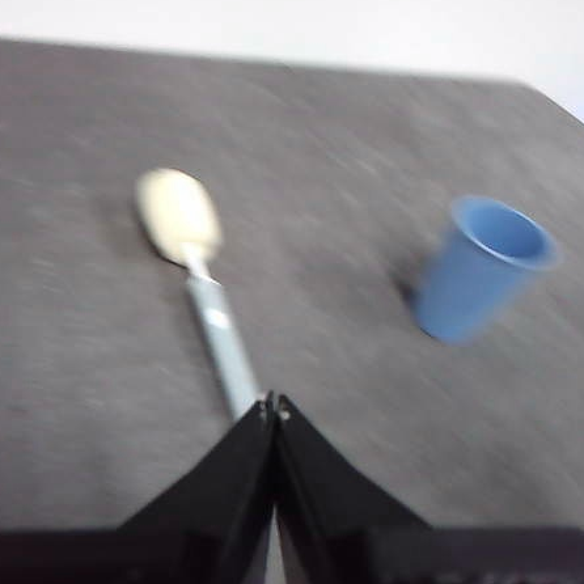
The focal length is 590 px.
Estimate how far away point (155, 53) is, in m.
0.771
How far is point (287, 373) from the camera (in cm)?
44.0
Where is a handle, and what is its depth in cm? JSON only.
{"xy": [235, 372], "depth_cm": 40.8}
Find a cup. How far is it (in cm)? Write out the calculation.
Location: (470, 284)
Endpoints: (459, 340), (512, 209)
Apparent size = √((512 − 459)² + (340 − 209)²) = 141 px
True size ≈ 12.0 cm
Distance = focal length × true size ÷ apparent size = 590 × 12.0 ÷ 141 = 50.2 cm
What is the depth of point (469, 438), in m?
0.445
